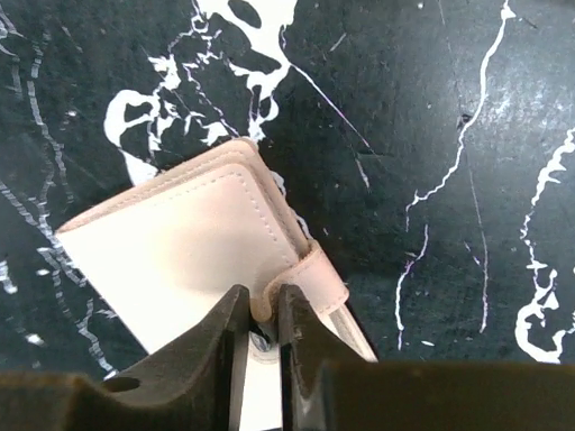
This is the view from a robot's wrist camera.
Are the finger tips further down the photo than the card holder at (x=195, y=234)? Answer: Yes
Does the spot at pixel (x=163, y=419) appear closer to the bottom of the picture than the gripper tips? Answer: Yes
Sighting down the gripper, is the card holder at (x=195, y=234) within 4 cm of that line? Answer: Yes
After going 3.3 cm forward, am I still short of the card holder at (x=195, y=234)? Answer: No
